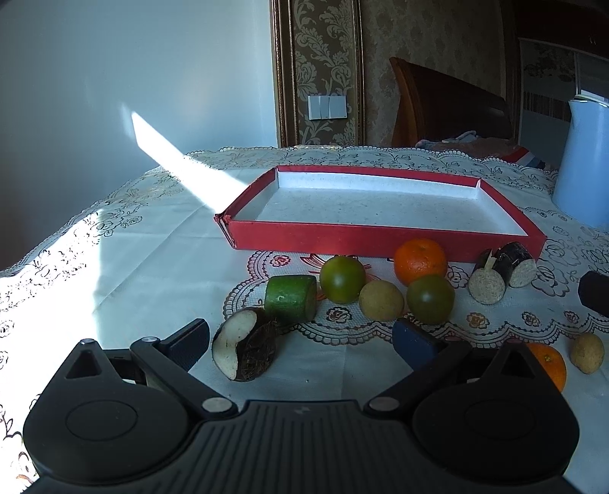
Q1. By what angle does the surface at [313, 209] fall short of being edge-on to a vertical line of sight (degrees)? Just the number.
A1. 89

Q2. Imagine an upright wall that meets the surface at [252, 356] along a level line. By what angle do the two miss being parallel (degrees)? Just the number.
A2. 7

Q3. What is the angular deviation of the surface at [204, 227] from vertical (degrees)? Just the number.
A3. 90

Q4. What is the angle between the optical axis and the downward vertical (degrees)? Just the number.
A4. 59

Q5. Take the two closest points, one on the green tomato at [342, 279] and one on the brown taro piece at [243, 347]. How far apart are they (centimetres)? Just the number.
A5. 5.4

